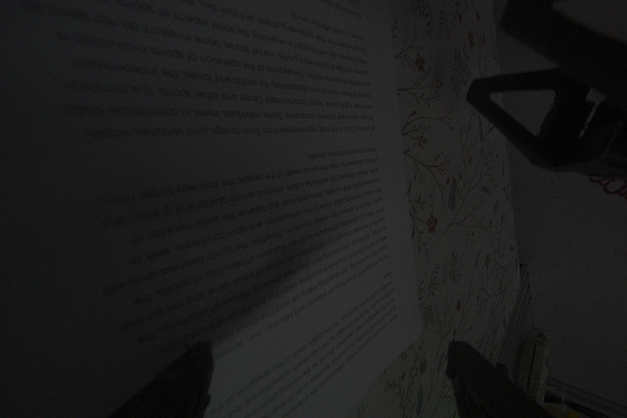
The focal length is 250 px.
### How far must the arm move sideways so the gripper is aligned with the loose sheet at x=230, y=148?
Just about 41 mm to the left.

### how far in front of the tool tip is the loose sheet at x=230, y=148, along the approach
About 42 mm along the axis.

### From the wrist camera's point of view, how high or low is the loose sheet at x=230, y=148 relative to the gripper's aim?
Estimate: 64 mm up.

